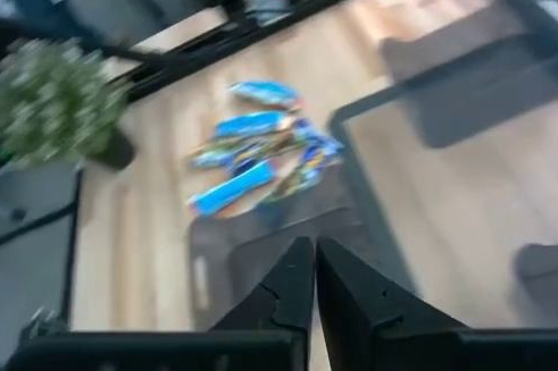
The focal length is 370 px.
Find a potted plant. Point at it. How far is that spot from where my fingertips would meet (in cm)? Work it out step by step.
Where the fingertips would meet: at (321, 254), depth ≈ 10.9 cm
Potted plant: at (58, 104), depth ≈ 46.6 cm
Ahead = object depth - fingertip depth = 46.6 - 10.9 = 35.7 cm
Right of the fingertips ≈ -29.8 cm
Down from the fingertips ≈ -12.9 cm
Total distance = sqrt(ahead^2 + right^2 + down^2) = sqrt(35.7^2 + (-29.8)^2 + (-12.9)^2) = 48.3 cm
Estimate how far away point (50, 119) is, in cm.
46.7
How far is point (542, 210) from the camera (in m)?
0.37
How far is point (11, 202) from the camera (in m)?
2.08
